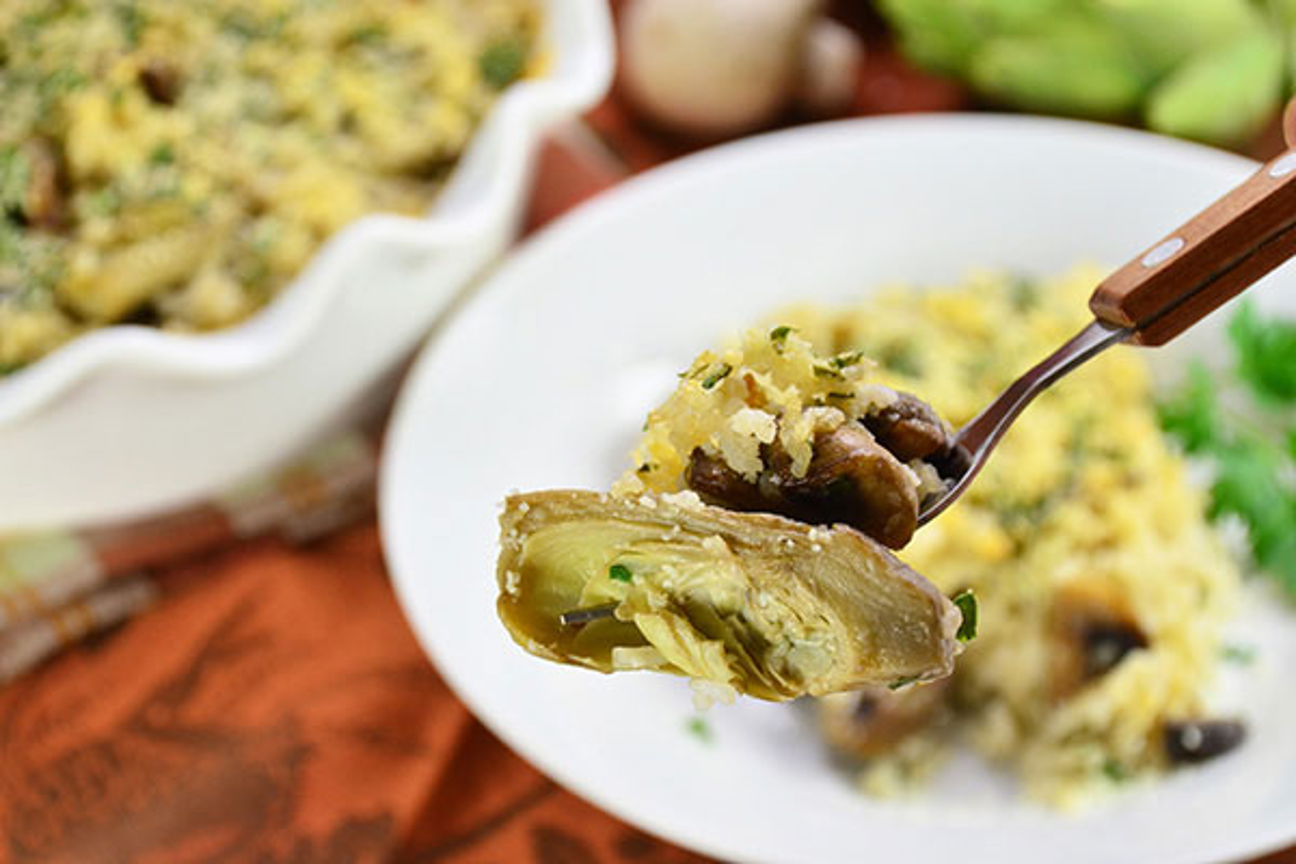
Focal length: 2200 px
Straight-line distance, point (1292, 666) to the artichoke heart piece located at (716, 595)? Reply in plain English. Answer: My estimate is 13cm.
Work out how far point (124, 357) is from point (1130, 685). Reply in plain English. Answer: Estimated: 14cm.
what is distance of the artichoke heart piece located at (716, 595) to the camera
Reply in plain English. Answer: Its depth is about 21cm.
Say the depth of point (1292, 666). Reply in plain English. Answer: That's 31cm.
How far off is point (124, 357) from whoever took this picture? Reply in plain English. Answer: 28cm from the camera.
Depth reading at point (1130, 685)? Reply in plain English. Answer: Looks like 29cm.
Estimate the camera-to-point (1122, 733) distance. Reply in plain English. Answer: Maybe 29cm.
